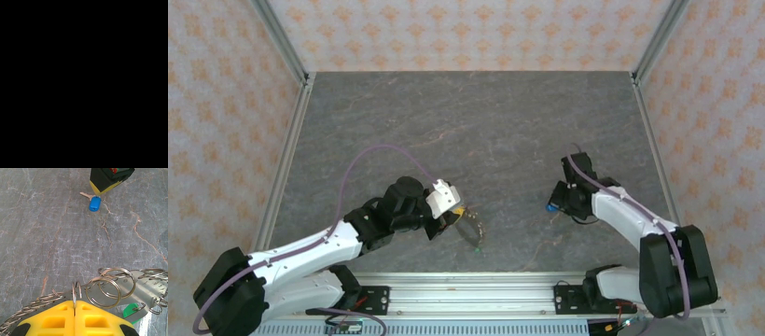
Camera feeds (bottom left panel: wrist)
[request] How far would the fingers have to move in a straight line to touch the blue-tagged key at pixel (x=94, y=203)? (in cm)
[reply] Around 27.4 cm, I'd say.
